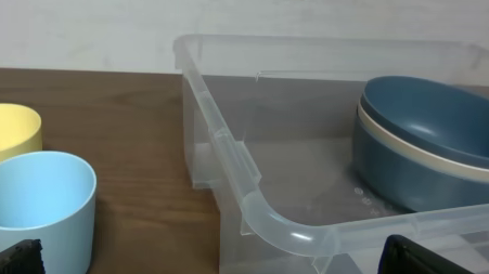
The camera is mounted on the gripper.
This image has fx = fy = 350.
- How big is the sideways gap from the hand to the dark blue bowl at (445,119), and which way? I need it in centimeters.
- About 28.7 centimeters to the right.
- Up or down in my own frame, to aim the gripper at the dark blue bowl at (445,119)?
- Shift down.
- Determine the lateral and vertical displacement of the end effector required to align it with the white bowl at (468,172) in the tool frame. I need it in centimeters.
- Move 23.1 centimeters to the right and 9.4 centimeters down.
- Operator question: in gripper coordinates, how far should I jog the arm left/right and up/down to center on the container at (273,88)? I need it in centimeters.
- Aligning the claw with the container at (273,88) in the gripper frame takes 8.1 centimeters to the right and 6.4 centimeters down.
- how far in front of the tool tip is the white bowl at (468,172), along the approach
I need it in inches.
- Still 7.4 inches.
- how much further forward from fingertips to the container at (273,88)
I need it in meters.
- Roughly 0.326 meters.
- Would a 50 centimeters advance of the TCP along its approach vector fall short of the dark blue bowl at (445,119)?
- nope
